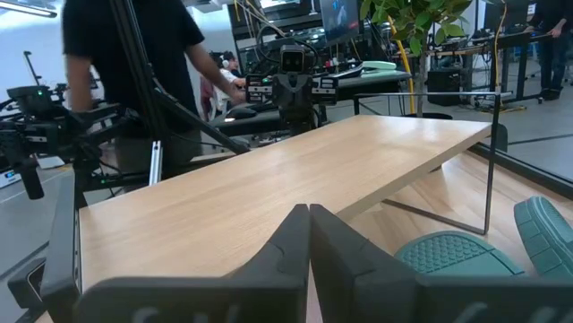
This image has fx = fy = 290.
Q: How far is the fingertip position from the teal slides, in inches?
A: I'd put it at 7.7 in.
